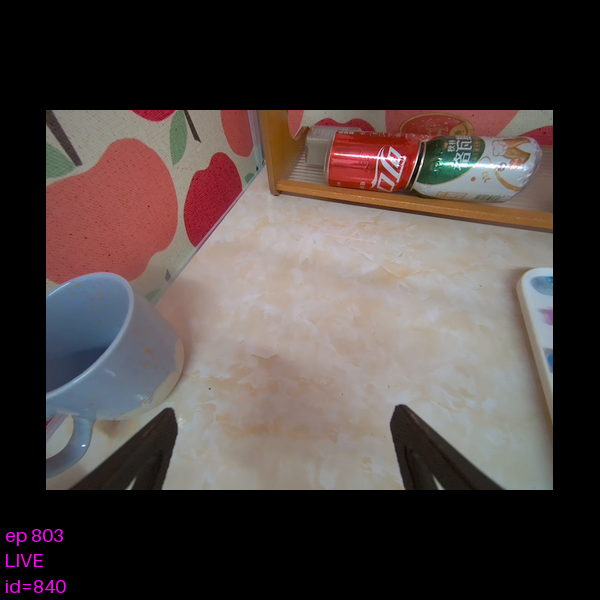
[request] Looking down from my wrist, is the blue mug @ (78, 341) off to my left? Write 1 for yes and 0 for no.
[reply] 1
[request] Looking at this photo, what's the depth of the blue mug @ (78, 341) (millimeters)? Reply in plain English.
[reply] It's about 185 mm away.
